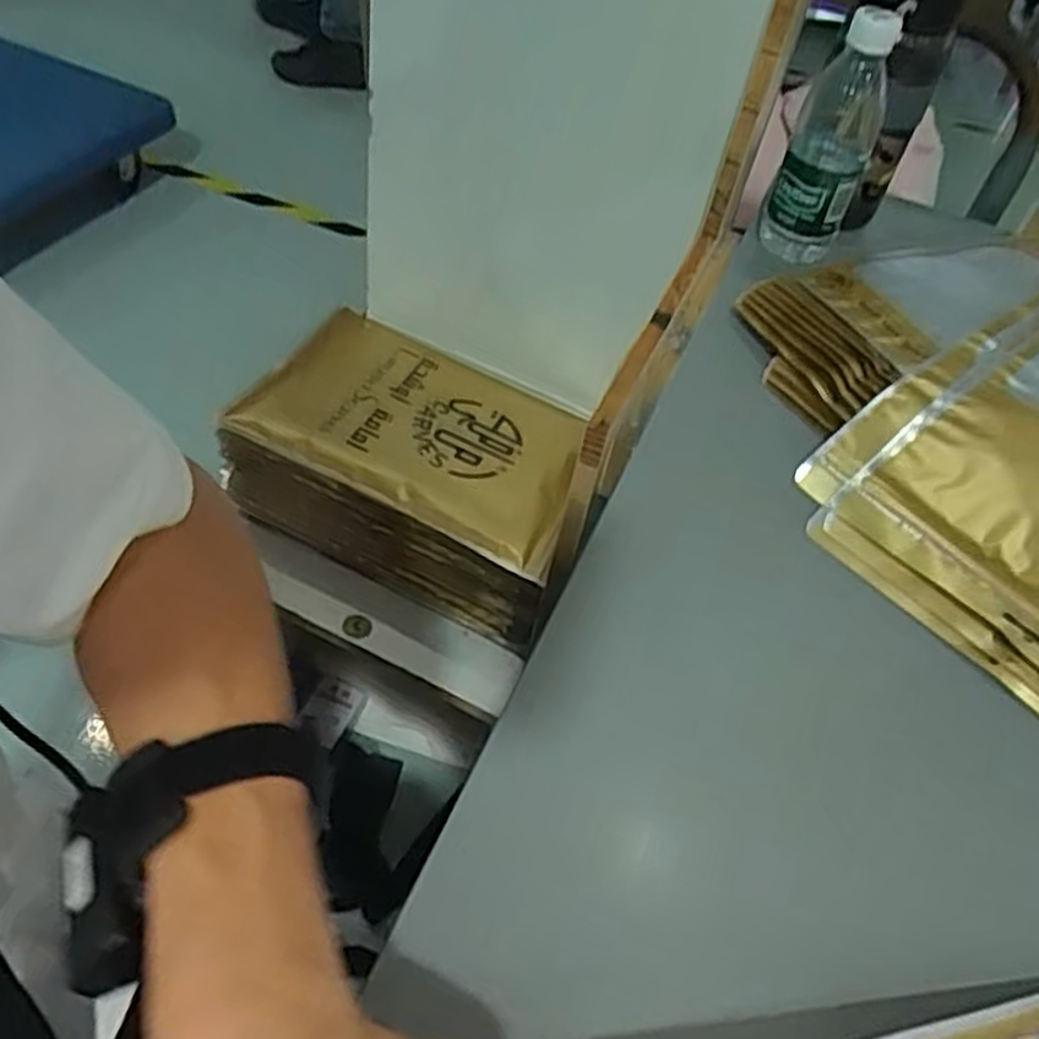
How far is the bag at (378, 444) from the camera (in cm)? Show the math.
Endpoints: (234, 400), (552, 558)
Real size ≈ 35.1 cm
Size in the image = √((552 − 234)² + (558 − 400)²) = 355 px
Focal length ≈ 890 px
Depth = focal length × real size / size in the image = 890 × 35.1 / 355 = 88.0 cm
